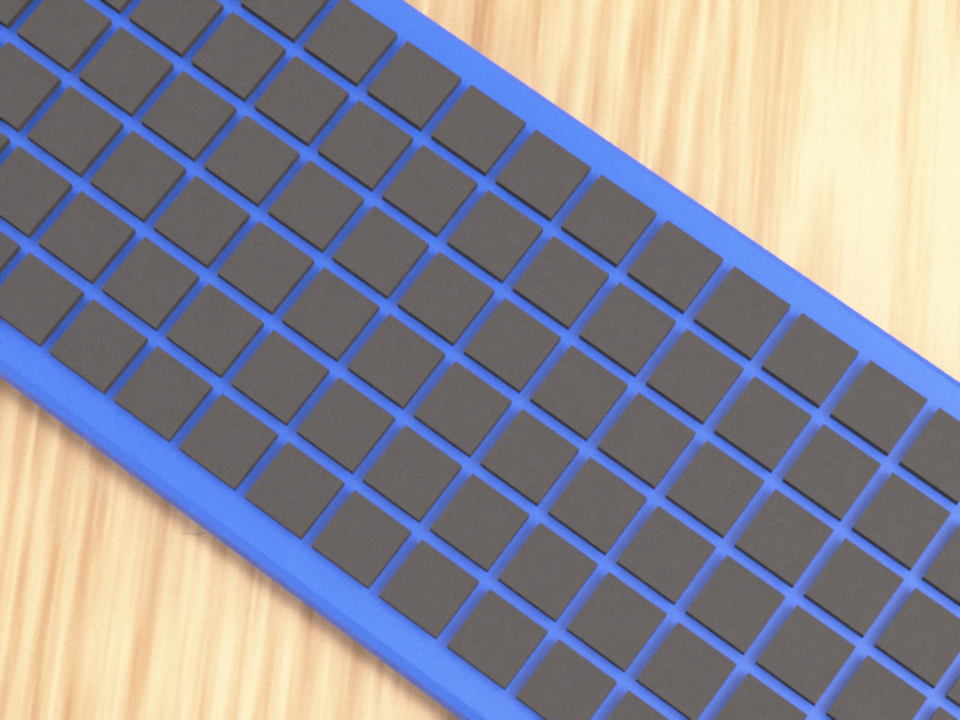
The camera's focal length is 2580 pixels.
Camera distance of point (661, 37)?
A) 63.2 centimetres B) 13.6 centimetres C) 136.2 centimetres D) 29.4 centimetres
A
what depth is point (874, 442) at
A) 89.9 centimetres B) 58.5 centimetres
B
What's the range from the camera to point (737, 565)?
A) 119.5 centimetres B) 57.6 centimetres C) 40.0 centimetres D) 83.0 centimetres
B
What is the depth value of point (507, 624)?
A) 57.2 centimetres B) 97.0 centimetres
A
